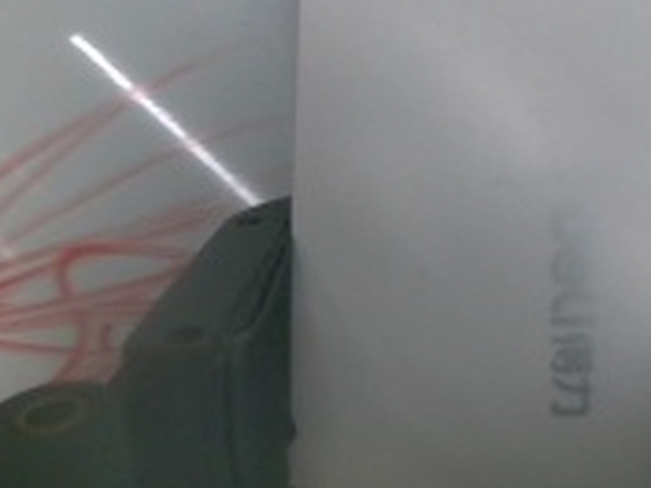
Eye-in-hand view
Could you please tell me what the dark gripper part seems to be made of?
It seems to be made of dark plastic.
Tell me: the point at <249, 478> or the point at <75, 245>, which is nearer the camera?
point at <249, 478>
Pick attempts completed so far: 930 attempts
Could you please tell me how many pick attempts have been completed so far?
So far, 930 attempts have been completed.
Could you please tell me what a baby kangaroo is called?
A joey
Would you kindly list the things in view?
A dark gripper part, a pale object with faint markings, red curved lines and a bright white streak on a light surface.
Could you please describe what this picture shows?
A blurry close-up shows a pale grey object with faint dark markings on the right, and a dark gripper part on the left in front of a light surface with red lines and a bright white streak.
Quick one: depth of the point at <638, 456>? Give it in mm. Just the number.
81
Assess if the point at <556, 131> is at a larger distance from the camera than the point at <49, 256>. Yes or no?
no
